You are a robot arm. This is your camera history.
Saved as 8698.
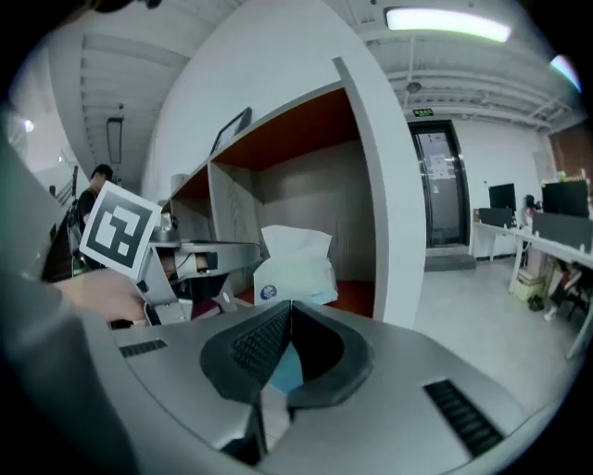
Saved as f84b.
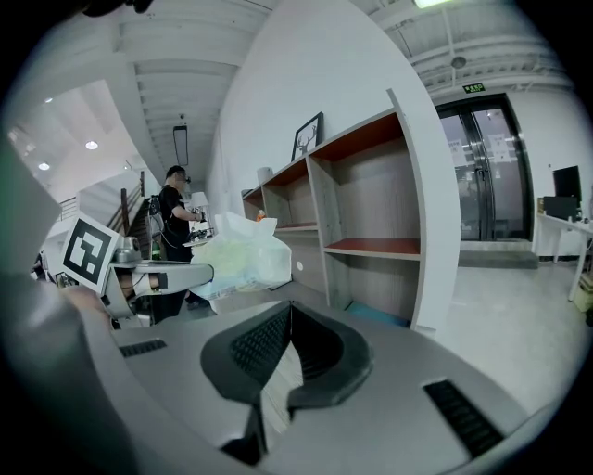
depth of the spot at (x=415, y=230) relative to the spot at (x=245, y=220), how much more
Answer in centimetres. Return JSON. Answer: {"estimate_cm": 10}
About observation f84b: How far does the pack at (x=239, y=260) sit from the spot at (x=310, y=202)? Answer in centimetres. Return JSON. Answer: {"estimate_cm": 45}
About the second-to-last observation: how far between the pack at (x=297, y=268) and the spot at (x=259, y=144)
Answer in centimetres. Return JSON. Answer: {"estimate_cm": 21}
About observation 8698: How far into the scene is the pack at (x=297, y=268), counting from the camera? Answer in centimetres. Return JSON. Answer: {"estimate_cm": 21}
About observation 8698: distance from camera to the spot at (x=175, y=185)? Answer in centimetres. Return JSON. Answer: {"estimate_cm": 41}
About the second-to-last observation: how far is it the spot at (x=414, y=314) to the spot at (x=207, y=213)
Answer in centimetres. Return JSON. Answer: {"estimate_cm": 70}
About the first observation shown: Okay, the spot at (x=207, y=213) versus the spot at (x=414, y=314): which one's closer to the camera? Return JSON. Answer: {"estimate": "spot at (x=414, y=314)"}
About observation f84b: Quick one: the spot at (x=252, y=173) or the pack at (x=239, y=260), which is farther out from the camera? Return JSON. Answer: {"estimate": "spot at (x=252, y=173)"}
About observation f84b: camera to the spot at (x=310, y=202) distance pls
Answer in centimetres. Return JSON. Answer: {"estimate_cm": 57}
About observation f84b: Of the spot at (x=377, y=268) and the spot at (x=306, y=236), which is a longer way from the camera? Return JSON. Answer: {"estimate": "spot at (x=306, y=236)"}
